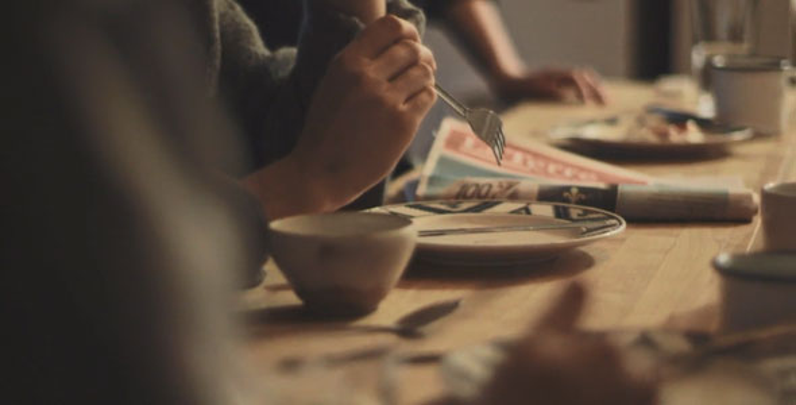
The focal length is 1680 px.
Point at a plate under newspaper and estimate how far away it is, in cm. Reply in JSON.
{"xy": [501, 230], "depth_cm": 165.0}
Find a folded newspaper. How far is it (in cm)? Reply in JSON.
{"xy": [570, 181], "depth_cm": 188.2}
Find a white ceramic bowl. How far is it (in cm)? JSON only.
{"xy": [343, 258], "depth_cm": 135.7}
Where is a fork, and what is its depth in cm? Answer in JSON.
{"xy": [479, 123], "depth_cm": 170.2}
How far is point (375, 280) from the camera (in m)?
1.38
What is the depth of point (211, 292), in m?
1.04
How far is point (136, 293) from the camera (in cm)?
101.7
